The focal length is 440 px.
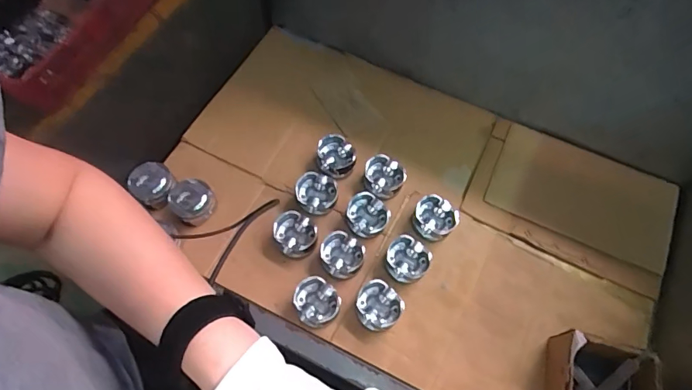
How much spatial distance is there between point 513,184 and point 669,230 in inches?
12.62

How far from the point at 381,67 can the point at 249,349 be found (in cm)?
90.7

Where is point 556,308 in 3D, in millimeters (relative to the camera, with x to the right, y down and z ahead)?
(410, 221, 844)

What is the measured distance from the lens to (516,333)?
0.824m

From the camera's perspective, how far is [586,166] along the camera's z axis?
0.964 metres

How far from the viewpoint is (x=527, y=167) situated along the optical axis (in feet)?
3.220

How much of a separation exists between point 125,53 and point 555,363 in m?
1.332

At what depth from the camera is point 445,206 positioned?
2.879 ft

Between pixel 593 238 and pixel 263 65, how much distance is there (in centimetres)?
87.9

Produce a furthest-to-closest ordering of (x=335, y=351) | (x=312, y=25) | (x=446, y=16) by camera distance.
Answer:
(x=312, y=25) → (x=446, y=16) → (x=335, y=351)

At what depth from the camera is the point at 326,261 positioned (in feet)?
2.780

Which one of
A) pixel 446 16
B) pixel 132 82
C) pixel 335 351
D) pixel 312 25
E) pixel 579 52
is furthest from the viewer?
pixel 132 82

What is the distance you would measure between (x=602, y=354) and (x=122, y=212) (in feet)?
2.625

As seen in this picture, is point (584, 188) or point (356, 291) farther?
point (584, 188)

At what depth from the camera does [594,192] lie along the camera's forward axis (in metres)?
0.939

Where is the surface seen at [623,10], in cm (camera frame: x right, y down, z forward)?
(44.9, -29.8, 69.7)

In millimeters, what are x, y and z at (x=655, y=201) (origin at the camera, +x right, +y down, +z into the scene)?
(654, 15, 911)

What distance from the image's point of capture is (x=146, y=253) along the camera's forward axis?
0.977 ft

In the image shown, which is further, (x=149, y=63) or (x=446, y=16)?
(x=149, y=63)

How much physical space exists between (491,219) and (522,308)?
0.191 meters

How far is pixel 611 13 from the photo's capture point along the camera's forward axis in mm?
713

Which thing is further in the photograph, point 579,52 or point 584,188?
point 584,188

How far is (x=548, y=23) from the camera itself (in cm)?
79.8
